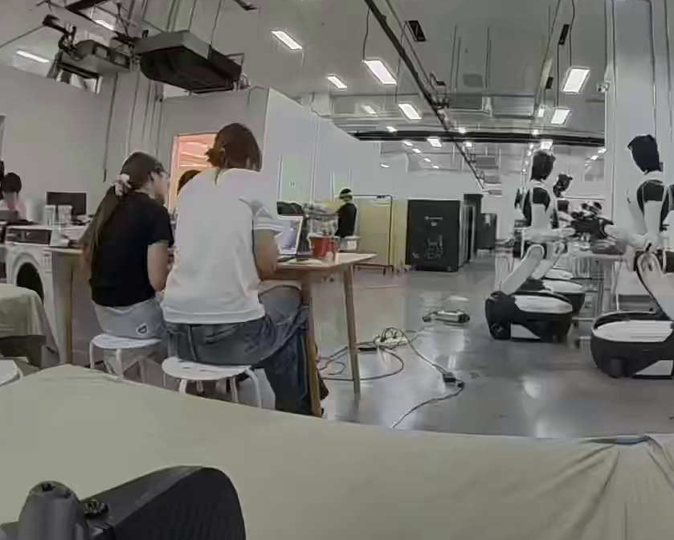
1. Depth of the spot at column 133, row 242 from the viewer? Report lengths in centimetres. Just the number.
170.1
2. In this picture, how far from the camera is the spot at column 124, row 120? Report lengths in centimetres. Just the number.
712.0
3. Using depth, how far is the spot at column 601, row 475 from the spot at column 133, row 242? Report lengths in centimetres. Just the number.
167.9
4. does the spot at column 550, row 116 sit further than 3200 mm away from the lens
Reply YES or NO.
YES
